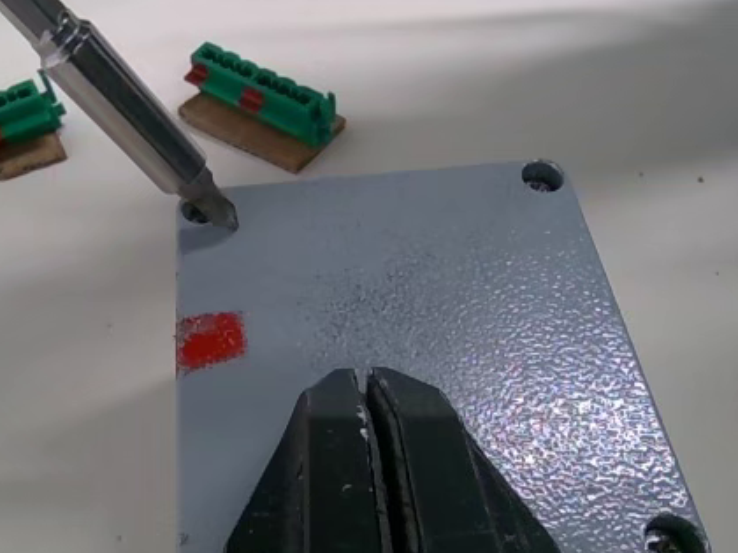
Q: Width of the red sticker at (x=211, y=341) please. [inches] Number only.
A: 0.4
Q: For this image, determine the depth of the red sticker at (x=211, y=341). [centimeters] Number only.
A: 10.6
